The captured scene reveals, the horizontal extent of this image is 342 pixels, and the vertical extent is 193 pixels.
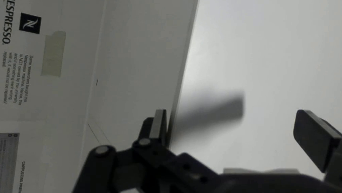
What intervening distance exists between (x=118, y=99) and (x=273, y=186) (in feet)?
0.766

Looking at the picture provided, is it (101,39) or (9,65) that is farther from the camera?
(101,39)

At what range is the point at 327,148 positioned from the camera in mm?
121

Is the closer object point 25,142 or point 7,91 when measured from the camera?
point 7,91

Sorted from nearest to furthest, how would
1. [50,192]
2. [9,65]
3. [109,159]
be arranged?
[109,159], [9,65], [50,192]

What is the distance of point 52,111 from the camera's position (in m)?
0.387

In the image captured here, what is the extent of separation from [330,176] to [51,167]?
0.427 m

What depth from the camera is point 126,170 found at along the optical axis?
10.9 cm

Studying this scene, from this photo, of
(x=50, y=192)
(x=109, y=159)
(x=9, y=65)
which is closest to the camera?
(x=109, y=159)

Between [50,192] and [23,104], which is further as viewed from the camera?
[50,192]

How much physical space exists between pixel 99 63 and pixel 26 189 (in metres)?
0.237

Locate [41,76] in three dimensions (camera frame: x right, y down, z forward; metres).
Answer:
(-0.197, -0.032, 0.366)

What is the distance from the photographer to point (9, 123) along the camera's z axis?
361mm

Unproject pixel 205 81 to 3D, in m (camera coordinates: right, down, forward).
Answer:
(0.024, -0.010, 0.159)

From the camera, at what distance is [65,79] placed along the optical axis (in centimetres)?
38.5

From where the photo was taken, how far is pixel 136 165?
0.110m

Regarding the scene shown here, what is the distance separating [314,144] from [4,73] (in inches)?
15.22

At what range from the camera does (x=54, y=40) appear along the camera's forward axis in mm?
363

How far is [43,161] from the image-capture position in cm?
40.0

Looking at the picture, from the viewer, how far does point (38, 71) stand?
36.2cm

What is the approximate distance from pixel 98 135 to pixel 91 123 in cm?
4.7

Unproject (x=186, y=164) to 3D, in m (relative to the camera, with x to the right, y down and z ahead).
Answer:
(0.006, 0.027, 0.092)

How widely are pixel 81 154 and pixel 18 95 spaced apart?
14.2 cm
